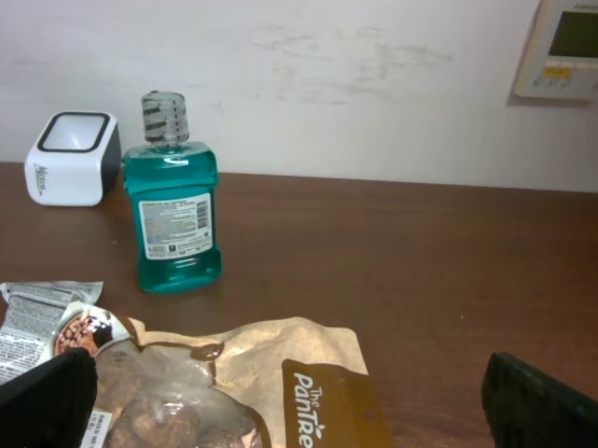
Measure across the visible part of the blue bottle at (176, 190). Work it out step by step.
Physical size ≈ 6.8 cm
Opposite edges: (127, 193), (213, 189)
Size in the image = √((213 − 127)² + (193 − 189)²) = 86 px
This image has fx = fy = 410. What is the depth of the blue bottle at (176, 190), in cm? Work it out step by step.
Depth = focal length × physical size ÷ size in the image = 410 × 6.8 ÷ 86 = 32.4 cm
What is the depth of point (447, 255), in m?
0.460
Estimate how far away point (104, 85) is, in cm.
56.9
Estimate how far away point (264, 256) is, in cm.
43.6
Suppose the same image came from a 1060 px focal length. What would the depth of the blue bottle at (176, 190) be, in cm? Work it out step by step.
Depth = focal length × physical size ÷ size in the image = 1060 × 6.8 ÷ 86 = 83.8 cm
